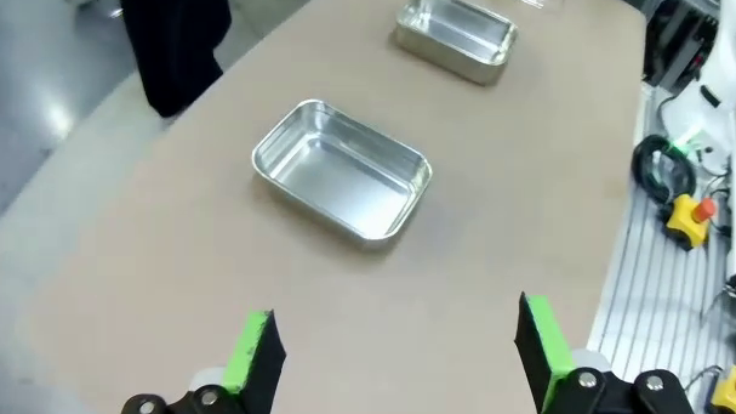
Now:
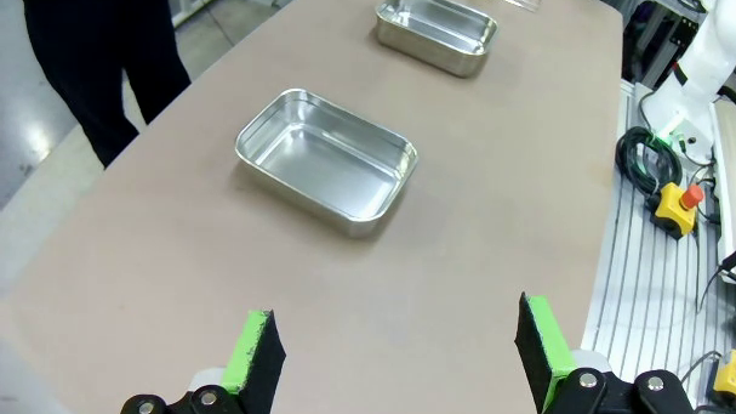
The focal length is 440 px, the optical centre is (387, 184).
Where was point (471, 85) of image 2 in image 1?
[489, 93]
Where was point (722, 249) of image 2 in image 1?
[730, 264]
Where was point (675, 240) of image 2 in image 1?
[685, 252]
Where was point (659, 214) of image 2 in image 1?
[670, 225]
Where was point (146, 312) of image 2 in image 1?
[165, 319]
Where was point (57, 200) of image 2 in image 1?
[77, 183]
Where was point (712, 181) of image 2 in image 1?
[726, 191]
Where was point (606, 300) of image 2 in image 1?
[613, 310]
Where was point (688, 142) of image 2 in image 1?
[704, 151]
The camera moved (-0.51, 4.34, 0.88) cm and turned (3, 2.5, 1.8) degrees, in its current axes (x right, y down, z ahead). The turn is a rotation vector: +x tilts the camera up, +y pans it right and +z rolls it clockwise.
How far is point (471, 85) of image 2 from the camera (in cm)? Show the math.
In image 1: (489, 93)
Lens distortion: small
With the camera's turn undone = (489, 93) rotated by (-3, -2.5, -1.8) degrees = (466, 115)
Shift in y = 115 - 85 = 30 px
Pixels from centre = 115 - 184 = -69 px
Depth = (focal length * move down - pixels from centre * move ahead) / shift = (440 * 4.34 - (-69) * 0.88) / 30 = (1909.6 - (-60.72)) / 30 = 1970.32 / 30 = 65.7 cm
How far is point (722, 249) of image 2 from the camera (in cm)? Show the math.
In image 1: (730, 264)
Lens distortion: too large to triangulate
Depth ~ 69.9 cm
